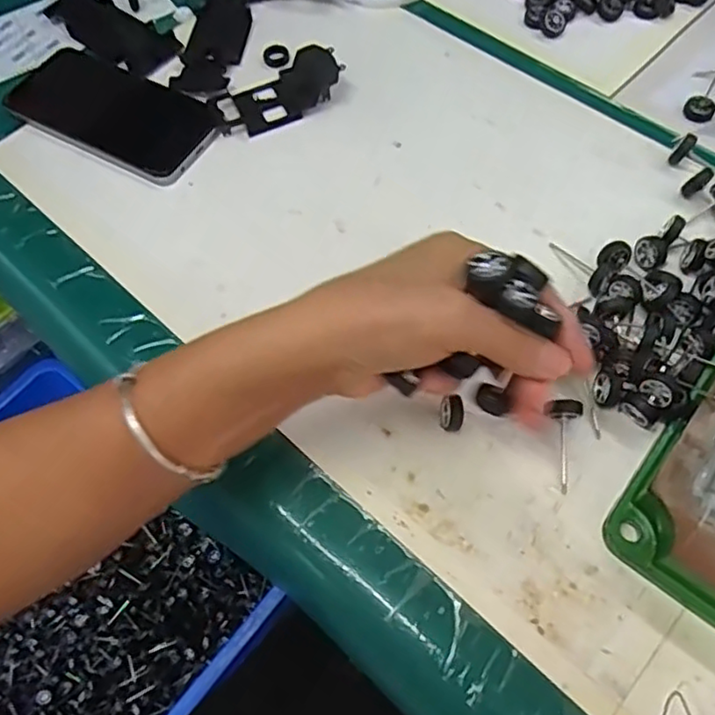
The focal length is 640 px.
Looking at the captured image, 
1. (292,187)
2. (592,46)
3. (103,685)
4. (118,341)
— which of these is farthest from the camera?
(103,685)

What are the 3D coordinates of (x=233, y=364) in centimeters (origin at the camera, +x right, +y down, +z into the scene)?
(-5.1, 0.3, 26.1)

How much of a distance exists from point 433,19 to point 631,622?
1.496 feet

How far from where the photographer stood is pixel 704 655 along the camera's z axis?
288mm

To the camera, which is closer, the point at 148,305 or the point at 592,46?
the point at 148,305

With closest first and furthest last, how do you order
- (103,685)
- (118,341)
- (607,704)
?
(607,704)
(118,341)
(103,685)

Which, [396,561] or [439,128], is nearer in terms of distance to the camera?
[396,561]

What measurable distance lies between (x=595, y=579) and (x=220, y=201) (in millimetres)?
322

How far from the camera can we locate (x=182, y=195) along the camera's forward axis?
0.435 m

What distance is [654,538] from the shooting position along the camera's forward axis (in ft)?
0.975

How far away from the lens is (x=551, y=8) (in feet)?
1.633

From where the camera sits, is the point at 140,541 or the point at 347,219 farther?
the point at 140,541

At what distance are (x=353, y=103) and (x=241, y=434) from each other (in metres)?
0.292

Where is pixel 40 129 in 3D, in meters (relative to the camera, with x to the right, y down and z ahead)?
(-0.235, -0.169, 0.478)

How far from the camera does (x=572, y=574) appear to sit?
1.005ft

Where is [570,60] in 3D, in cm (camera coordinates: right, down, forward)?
(16.0, -22.3, 47.9)

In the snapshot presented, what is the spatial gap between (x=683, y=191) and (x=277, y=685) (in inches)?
18.62

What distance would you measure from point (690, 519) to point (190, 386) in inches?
8.92

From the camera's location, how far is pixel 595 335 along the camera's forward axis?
0.340 m

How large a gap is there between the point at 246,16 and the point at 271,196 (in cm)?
18.6

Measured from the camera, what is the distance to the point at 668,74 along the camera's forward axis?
46.5 cm

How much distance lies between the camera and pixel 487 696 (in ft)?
0.937

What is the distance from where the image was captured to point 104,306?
395 mm
